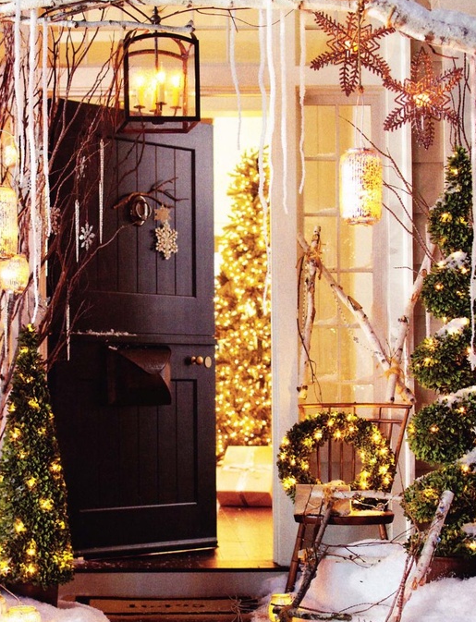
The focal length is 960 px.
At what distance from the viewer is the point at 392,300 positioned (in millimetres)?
5115

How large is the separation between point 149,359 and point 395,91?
6.76ft

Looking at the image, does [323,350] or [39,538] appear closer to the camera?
[39,538]

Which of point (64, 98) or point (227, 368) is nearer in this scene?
point (64, 98)

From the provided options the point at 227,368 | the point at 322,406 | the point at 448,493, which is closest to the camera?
the point at 448,493

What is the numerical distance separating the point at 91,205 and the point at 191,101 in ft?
5.25

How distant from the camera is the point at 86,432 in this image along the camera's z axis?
515 centimetres

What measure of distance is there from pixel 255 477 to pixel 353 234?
2.87 meters

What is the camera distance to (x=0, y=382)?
4676 millimetres

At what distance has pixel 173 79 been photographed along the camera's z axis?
3.78m

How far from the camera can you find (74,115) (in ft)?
16.2

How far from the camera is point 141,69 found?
3765 mm

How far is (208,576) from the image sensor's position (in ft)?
15.8

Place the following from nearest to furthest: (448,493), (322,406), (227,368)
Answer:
(448,493)
(322,406)
(227,368)

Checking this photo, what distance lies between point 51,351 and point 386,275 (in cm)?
183

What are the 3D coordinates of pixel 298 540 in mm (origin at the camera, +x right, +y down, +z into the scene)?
(275, 1051, 4405)

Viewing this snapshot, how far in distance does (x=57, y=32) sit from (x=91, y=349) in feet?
5.70

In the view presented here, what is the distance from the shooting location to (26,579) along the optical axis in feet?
12.6

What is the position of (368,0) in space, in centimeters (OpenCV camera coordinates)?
(32, -76, 234)

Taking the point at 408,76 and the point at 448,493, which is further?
the point at 408,76

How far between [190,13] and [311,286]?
1.65m

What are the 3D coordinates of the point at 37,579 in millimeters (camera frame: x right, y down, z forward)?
(-798, 1066, 3824)

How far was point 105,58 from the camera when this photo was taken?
524cm
